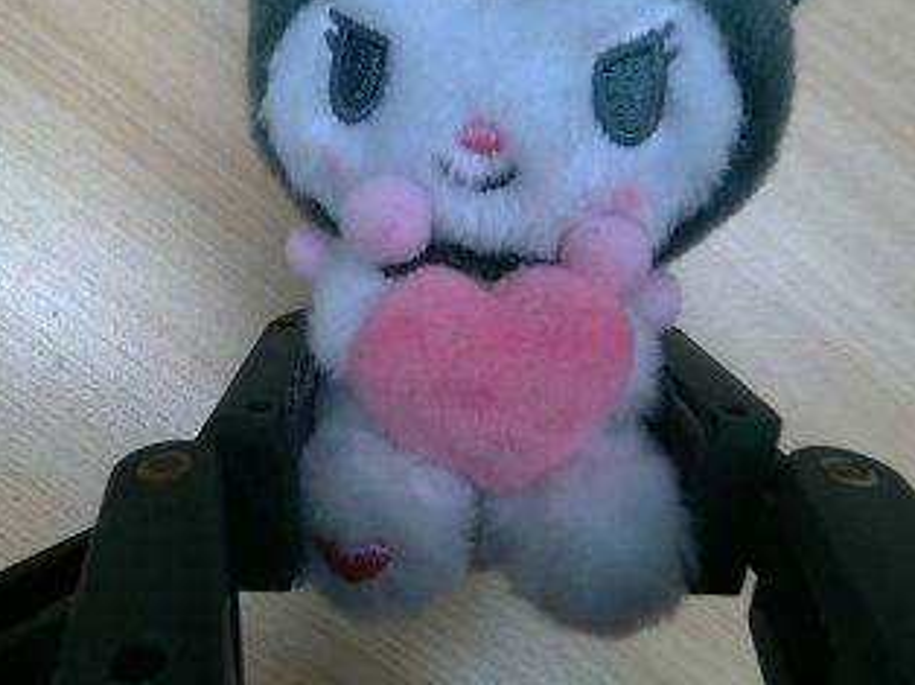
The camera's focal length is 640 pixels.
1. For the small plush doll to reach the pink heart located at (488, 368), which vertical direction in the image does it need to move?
down
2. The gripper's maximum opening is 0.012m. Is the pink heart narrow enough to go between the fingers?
Nope
